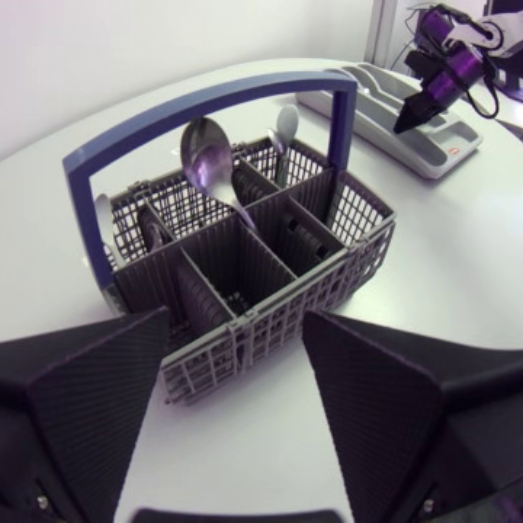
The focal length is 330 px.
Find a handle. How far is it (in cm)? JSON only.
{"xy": [170, 115], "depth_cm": 15.2}
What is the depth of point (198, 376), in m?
0.205
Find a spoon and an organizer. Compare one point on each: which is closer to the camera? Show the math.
Spoon: at (202, 151), depth ≈ 21.0 cm
Organizer: at (236, 278), depth ≈ 28.8 cm
Comparison: 21.0 < 28.8
Closer: spoon
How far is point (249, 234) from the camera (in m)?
0.246
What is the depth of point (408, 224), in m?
0.403
